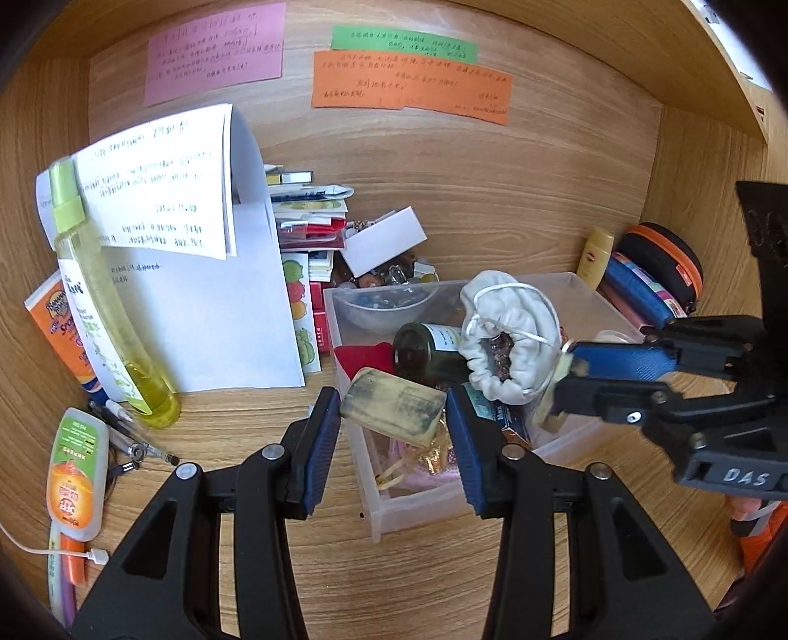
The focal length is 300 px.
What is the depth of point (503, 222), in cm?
34.8
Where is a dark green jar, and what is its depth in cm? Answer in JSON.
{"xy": [428, 344], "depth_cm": 17.8}
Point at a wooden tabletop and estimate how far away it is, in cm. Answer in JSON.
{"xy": [443, 565], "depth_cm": 13.5}
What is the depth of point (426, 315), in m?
0.265
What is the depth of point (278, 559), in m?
0.042
